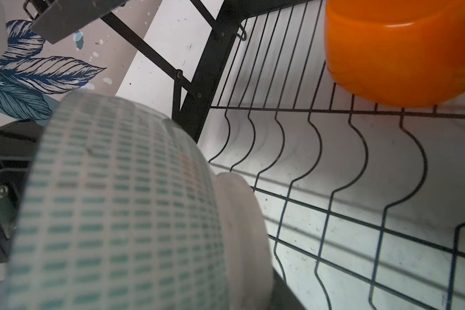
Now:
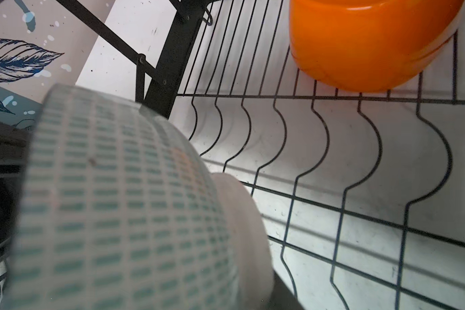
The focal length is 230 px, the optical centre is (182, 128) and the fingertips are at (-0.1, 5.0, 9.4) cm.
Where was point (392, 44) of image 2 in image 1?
[437, 60]
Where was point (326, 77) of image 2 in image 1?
[365, 91]
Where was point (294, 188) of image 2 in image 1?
[329, 203]
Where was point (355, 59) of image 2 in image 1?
[395, 74]
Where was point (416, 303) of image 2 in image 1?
out of view
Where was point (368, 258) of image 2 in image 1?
[413, 282]
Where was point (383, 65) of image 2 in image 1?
[427, 80]
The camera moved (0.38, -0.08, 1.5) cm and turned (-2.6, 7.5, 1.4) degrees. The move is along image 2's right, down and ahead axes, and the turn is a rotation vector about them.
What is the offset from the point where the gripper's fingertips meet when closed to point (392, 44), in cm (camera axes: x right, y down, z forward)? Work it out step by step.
Same point in image 1: (437, 60)
Lens distortion: small
With the camera's turn undone = (437, 60) rotated by (2.6, -7.5, -1.4) degrees = (379, 52)
Parallax in x = 379 - 392 = -13 px
Pixels from centre = 379 - 182 = 197 px
Depth = (focal length · move right - pixels from centre · move ahead) / parallax = (230 · 0.38 - 197 · 1.5) / (-13) = (87.4 - 295.5) / (-13) = -208.1 / (-13) = 16.0 cm
Right of the camera ≈ 14.7 cm
Down from the camera ≈ -5.6 cm
Offset = (right, down, depth) - fingertips = (14.7, -5.6, 16.0) - (-0.1, 5.0, 9.4) = (14.8, -10.6, 6.6) cm
Is that point where the fingertips would close? no
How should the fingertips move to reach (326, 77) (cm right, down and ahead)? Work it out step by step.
Same point in image 1: (365, 91)
Lens distortion: small
With the camera's turn undone = (365, 91) rotated by (2.6, -7.5, -1.4) degrees = (321, 80)
Parallax in x = 321 - 326 = -5 px, too small to triangulate
Depth ≈ 20.3 cm
Right of the camera ≈ 12.8 cm
Down from the camera ≈ -4.3 cm
Offset = (right, down, depth) - fingertips = (12.8, -4.3, 20.3) - (-0.1, 5.0, 9.4) = (12.9, -9.3, 10.9) cm
Is that point where the fingertips would close? no
